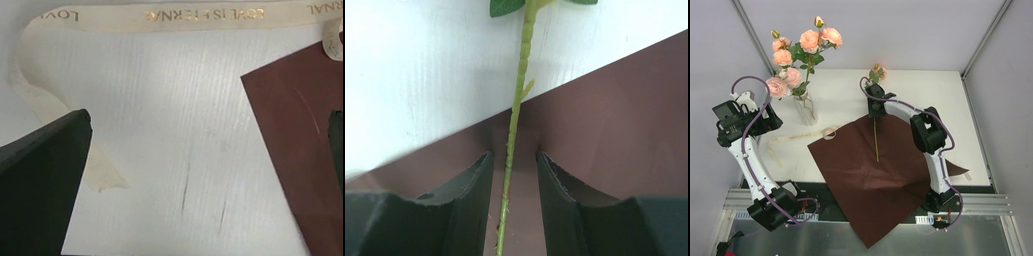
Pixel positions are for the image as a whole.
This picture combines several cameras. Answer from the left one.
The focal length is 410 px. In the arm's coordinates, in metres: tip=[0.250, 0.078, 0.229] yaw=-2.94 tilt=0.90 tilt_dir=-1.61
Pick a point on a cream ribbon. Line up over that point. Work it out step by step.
Cream ribbon: pixel (210, 14)
Where the gripper would land: (140, 87)
Offset right in the image ≈ 0.064 m
Offset up in the image ≈ 0.067 m
Image right, in the arm's axes = (cos(yaw), sin(yaw)) = (cos(-2.94), sin(-2.94)) = (-0.980, -0.200)
Image up, in the arm's axes = (-sin(yaw), cos(yaw)) = (0.200, -0.980)
Move = offset right × image right + offset up × image up = 0.064 × (-0.980, -0.200) + 0.067 × (0.200, -0.980) = (-0.049, -0.078) m
Target = tip + move = (0.250, 0.078) + (-0.049, -0.078) = (0.201, 0.000) m
Distance to move = √((-0.049)² + (-0.078)²) = 0.092 m
Lined up to begin with (within 0.02 m)? 0.092 ≥ 0.02, so no
